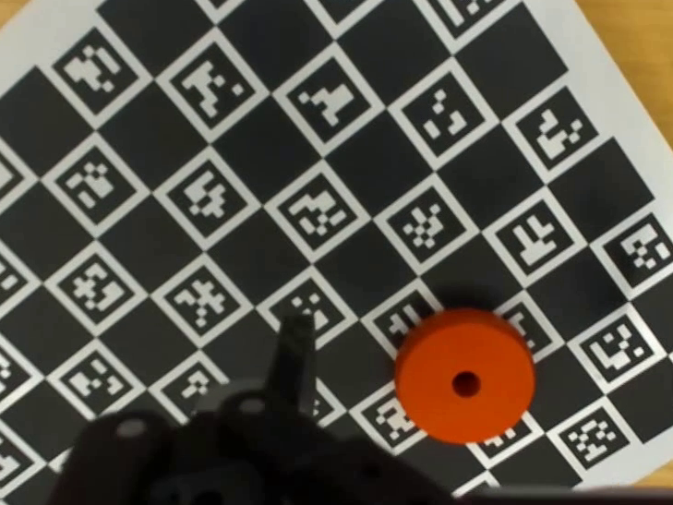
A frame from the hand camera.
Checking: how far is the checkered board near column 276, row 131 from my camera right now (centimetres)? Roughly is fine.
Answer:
17 centimetres
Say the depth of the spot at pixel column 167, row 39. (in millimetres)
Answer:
163 millimetres
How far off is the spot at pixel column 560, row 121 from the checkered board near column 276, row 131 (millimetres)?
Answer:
70 millimetres
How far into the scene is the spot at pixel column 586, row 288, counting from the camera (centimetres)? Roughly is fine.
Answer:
18 centimetres
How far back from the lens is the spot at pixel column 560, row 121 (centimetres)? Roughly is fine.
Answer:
16 centimetres
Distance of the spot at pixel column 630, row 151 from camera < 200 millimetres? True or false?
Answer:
True
